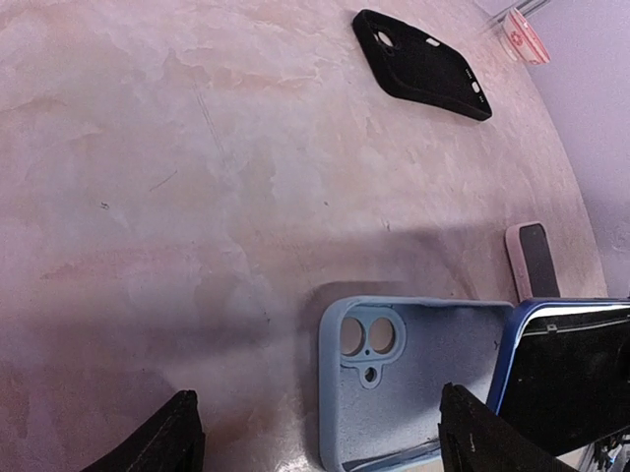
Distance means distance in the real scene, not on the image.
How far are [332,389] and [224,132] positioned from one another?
0.109 metres

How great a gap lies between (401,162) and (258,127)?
88mm

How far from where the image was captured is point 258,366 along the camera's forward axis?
11.4 centimetres

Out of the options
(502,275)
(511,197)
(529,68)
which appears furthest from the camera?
(529,68)

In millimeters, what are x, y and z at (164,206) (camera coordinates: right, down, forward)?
(-52, -11, 112)

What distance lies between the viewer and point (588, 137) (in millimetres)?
518

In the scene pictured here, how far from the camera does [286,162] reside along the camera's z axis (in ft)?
0.479

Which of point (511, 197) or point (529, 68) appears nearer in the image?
point (511, 197)

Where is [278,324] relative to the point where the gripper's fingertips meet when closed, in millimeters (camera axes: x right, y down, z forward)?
(-15, -19, 29)

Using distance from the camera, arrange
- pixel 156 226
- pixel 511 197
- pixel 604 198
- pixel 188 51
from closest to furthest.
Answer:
pixel 156 226 → pixel 188 51 → pixel 511 197 → pixel 604 198

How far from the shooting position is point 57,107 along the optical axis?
9.6cm

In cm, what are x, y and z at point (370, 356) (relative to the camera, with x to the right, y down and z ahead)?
(2.3, 5.1, 14.0)

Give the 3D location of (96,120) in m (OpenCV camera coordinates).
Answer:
(-0.080, -0.042, 0.105)

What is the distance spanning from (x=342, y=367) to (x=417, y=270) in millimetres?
68

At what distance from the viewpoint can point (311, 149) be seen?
15.6 cm

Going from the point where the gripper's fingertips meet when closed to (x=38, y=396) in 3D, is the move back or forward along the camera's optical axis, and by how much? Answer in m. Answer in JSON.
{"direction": "back", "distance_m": 0.022}

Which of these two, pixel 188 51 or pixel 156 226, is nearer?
pixel 156 226

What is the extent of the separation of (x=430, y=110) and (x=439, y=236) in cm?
10.1

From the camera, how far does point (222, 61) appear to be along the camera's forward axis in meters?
0.143

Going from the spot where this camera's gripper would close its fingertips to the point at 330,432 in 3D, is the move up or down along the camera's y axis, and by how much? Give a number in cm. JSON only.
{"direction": "down", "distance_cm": 2.2}

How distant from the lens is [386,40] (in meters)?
0.227

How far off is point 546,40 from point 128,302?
83.2 cm

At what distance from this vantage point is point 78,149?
0.323 ft

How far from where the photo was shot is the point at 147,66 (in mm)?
121

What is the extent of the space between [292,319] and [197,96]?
3.84 inches

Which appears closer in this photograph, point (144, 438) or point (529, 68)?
point (144, 438)

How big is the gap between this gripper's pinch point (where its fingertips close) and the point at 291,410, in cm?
2.7
